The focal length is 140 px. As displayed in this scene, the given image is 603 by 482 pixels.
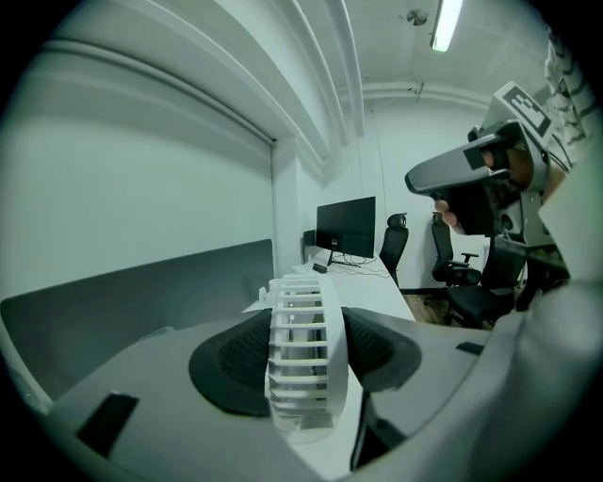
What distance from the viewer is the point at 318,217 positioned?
1242mm

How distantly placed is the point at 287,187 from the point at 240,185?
38.5 centimetres

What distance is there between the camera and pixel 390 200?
1732 mm

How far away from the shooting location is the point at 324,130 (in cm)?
154.7

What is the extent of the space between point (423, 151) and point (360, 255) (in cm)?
204.1

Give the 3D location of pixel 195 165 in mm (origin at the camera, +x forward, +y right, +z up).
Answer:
(501, -482, 333)

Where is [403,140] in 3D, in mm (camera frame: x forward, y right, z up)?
(1554, 1444, 1435)

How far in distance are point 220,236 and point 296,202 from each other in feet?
1.958

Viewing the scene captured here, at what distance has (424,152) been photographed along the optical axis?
4.847ft

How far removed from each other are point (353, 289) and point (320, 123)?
172.5 centimetres

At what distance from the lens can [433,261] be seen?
159.1cm

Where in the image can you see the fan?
(302, 311)

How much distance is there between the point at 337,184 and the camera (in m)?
1.910

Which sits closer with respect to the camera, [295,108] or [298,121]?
[295,108]

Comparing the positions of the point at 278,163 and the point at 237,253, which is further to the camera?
the point at 278,163

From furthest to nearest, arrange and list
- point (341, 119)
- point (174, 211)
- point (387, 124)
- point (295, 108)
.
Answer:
point (387, 124) → point (341, 119) → point (295, 108) → point (174, 211)

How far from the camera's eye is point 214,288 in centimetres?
35.5

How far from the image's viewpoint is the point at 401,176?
1640 mm
